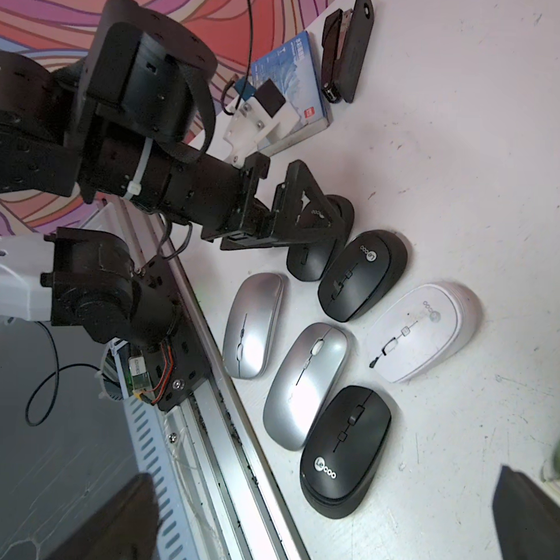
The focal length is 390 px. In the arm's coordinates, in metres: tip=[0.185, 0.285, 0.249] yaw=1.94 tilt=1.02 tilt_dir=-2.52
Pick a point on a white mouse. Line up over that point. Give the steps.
White mouse: at (429, 323)
Spot straight below the gripper: (455, 501)
Gap right in the picture ~ 0.000 m
Gap up in the picture ~ 0.121 m
Picture right, in the arm's axes = (cos(yaw), sin(yaw)) = (cos(1.94), sin(1.94)) = (-0.361, 0.933)
Picture up, in the arm's axes = (-sin(yaw), cos(yaw)) = (-0.933, -0.361)
Move = gap right * picture right + gap up * picture up = 0.000 * (-0.361, 0.933) + 0.121 * (-0.933, -0.361) = (-0.113, -0.044) m
Target = tip + move = (0.185, 0.285) + (-0.113, -0.044) = (0.072, 0.241) m
Distance to move = sqrt((-0.113)**2 + (-0.044)**2) = 0.121 m
Lined up already (within 0.02 m)? 0.121 >= 0.02, so no
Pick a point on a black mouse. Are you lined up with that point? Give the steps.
Black mouse: at (341, 455)
Spot straight below the gripper: (455, 501)
Gap right in the picture ~ -0.083 m
Gap up in the picture ~ 0.030 m
Picture right, in the arm's axes = (cos(yaw), sin(yaw)) = (cos(1.94), sin(1.94)) = (-0.361, 0.933)
Picture up, in the arm's axes = (-sin(yaw), cos(yaw)) = (-0.933, -0.361)
Move = gap right * picture right + gap up * picture up = -0.083 * (-0.361, 0.933) + 0.030 * (-0.933, -0.361) = (0.002, -0.088) m
Target = tip + move = (0.185, 0.285) + (0.002, -0.088) = (0.187, 0.197) m
Distance to move = sqrt(0.002**2 + (-0.088)**2) = 0.088 m
Lined up (within 0.02 m)? 0.088 >= 0.02, so no
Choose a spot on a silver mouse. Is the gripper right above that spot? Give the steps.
Silver mouse: at (310, 368)
Spot straight below the gripper: (455, 501)
Gap right in the picture ~ -0.115 m
Gap up in the picture ~ 0.101 m
Picture right, in the arm's axes = (cos(yaw), sin(yaw)) = (cos(1.94), sin(1.94)) = (-0.361, 0.933)
Picture up, in the arm's axes = (-sin(yaw), cos(yaw)) = (-0.933, -0.361)
Move = gap right * picture right + gap up * picture up = -0.115 * (-0.361, 0.933) + 0.101 * (-0.933, -0.361) = (-0.053, -0.144) m
Target = tip + move = (0.185, 0.285) + (-0.053, -0.144) = (0.132, 0.141) m
Distance to move = sqrt((-0.053)**2 + (-0.144)**2) = 0.153 m
Lined up (within 0.02 m)? 0.153 >= 0.02, so no
